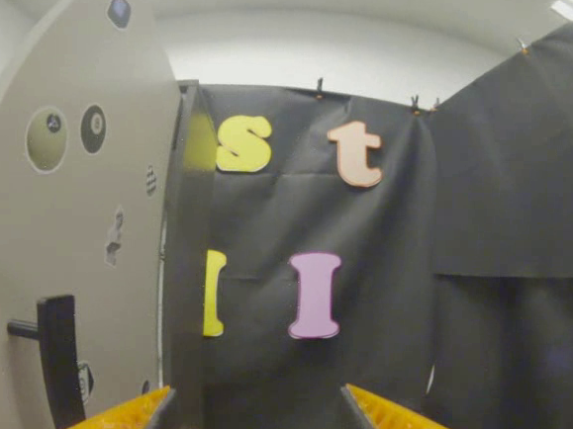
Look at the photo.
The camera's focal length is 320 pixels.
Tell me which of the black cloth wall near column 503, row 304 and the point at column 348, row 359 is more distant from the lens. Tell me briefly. Farther: the point at column 348, row 359
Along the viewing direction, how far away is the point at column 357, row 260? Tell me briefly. Approximately 95.8 cm.
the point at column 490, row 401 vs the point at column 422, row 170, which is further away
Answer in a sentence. I think the point at column 422, row 170.
